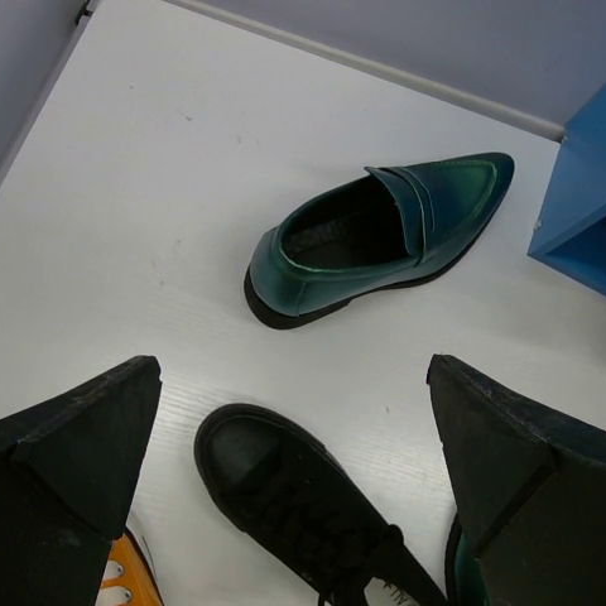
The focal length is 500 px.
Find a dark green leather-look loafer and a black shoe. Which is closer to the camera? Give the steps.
Dark green leather-look loafer: at (398, 226), depth ≈ 41.8 cm
Black shoe: at (268, 474), depth ≈ 35.8 cm
Depths: 35.8 < 41.8
Closer: black shoe
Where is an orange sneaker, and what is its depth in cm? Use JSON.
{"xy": [128, 581], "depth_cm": 32.0}
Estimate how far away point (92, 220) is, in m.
0.44
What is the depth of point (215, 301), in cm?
43.9
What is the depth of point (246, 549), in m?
0.39
